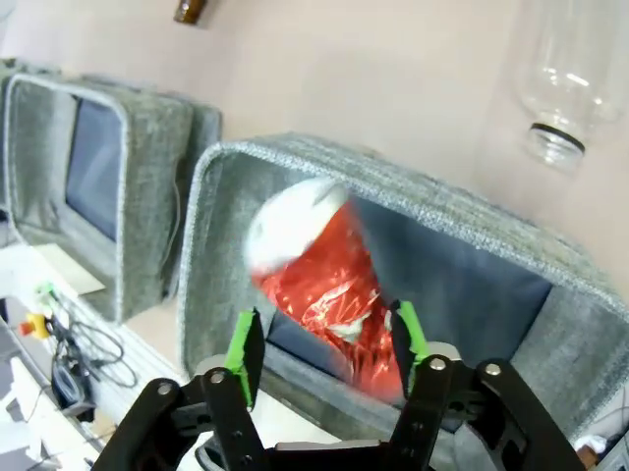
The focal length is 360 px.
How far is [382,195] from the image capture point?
0.544ft

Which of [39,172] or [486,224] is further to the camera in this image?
[39,172]

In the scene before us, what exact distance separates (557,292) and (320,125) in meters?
0.229

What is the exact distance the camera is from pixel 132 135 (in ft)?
0.767

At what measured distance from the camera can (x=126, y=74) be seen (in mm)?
362

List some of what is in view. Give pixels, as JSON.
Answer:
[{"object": "red can", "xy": [314, 276]}]

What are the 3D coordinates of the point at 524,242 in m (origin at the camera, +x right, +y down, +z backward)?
(0.106, 0.000, -0.161)

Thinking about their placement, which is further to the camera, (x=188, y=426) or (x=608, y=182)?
(x=608, y=182)

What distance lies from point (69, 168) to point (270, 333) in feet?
1.235

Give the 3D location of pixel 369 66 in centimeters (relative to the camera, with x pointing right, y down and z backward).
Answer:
(4.3, -14.1, -26.3)

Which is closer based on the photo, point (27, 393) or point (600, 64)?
point (600, 64)

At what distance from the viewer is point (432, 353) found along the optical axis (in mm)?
112

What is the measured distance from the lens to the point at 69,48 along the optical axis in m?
0.405

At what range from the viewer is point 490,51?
0.738 ft

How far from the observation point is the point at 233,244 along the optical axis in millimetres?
284

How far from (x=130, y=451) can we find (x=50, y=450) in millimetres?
1326

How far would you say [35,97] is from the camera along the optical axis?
341 millimetres

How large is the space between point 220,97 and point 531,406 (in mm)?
336
